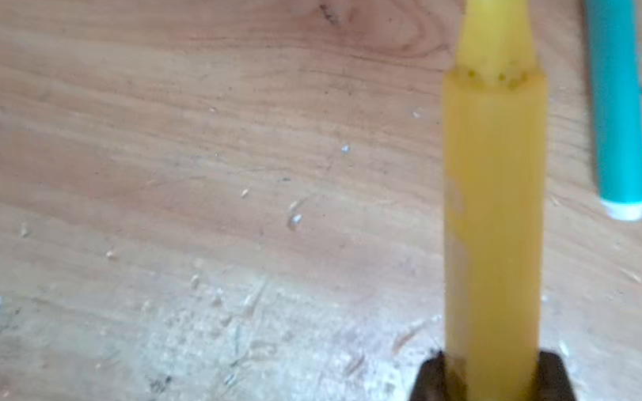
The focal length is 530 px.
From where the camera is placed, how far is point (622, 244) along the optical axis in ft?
0.528

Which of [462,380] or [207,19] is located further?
[207,19]

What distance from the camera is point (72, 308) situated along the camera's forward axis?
7.45 inches

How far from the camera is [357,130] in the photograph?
0.164m

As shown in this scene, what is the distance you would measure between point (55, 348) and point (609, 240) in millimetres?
168

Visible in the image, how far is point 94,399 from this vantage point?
7.71 inches

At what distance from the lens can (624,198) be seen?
0.143m

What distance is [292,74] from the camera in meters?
0.162

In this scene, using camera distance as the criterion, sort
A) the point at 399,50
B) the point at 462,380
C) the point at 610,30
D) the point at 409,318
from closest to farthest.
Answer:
1. the point at 462,380
2. the point at 610,30
3. the point at 399,50
4. the point at 409,318

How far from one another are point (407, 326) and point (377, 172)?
0.047 m

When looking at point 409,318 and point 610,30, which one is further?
point 409,318

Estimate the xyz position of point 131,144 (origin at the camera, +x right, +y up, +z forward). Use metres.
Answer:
(-0.051, 0.017, 0.174)

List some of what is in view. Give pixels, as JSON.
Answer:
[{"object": "yellow pen", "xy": [494, 201]}]

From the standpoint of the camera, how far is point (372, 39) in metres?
0.156

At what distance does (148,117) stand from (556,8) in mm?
123

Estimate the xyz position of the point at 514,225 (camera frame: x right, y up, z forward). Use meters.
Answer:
(0.026, -0.004, 0.072)

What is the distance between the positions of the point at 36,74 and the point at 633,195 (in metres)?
0.172

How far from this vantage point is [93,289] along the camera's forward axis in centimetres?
18.7
